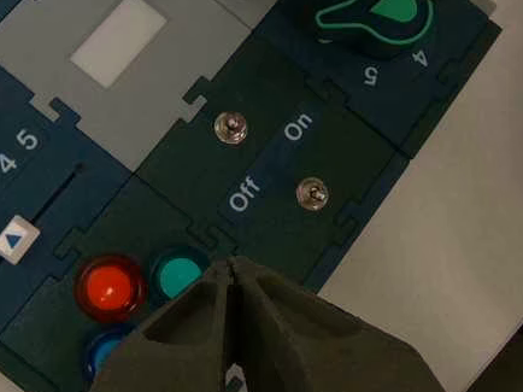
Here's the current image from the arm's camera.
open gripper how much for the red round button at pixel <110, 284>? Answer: The physical width of the red round button at pixel <110, 284> comes out to 32 millimetres.
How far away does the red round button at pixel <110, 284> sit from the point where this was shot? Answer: Seen from the camera, the red round button at pixel <110, 284> lies at a depth of 241 millimetres.
